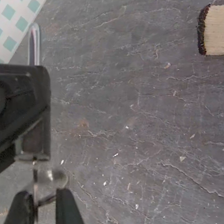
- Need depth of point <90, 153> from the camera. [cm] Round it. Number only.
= 41
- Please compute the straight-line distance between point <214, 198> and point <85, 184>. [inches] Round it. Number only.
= 6
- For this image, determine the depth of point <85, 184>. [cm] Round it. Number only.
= 39
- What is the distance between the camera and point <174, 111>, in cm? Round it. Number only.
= 37
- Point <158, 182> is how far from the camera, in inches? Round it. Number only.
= 14
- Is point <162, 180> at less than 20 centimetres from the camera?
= No
